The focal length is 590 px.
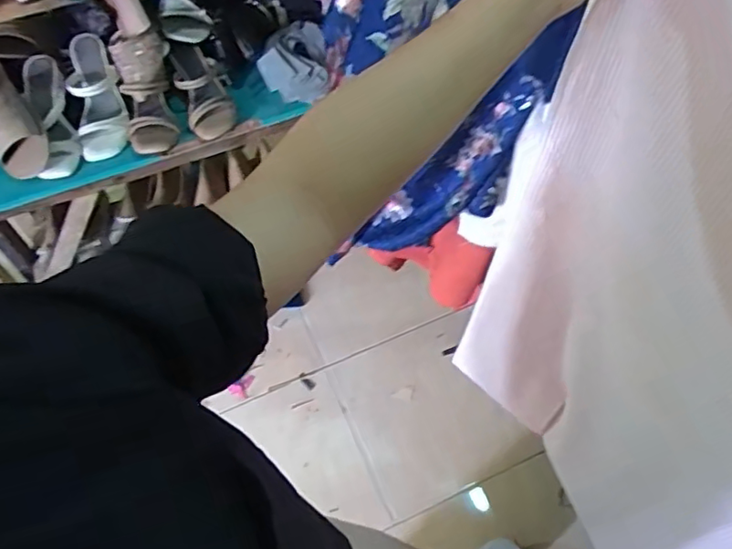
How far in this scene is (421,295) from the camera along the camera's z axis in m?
1.59

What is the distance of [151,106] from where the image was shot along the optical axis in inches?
42.33

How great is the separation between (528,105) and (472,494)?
3.034ft

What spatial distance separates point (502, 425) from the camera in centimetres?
138.6

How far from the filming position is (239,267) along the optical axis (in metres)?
0.31

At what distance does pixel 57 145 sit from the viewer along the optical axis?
1.08 meters

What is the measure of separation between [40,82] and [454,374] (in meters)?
1.08

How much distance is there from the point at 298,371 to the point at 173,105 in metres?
0.71

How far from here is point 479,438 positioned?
1.38 m

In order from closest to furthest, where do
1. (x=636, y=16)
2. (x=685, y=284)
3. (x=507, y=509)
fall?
1. (x=636, y=16)
2. (x=685, y=284)
3. (x=507, y=509)

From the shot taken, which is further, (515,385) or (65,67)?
(65,67)

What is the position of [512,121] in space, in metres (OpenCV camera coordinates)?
(0.182, -0.190, 0.736)

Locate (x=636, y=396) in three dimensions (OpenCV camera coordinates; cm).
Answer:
(33.1, 14.9, 72.6)

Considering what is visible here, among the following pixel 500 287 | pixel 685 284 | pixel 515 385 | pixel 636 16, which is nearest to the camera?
pixel 636 16

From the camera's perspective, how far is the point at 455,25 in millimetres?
387

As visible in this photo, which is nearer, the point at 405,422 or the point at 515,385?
the point at 515,385

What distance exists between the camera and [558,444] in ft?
2.79

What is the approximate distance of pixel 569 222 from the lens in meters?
0.69

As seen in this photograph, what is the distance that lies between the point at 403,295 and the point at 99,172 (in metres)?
0.83

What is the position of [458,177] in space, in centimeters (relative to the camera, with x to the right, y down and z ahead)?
(12.8, -13.4, 81.9)

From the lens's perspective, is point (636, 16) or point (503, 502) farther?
point (503, 502)

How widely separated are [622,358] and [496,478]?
2.295 ft

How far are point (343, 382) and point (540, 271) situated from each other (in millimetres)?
824
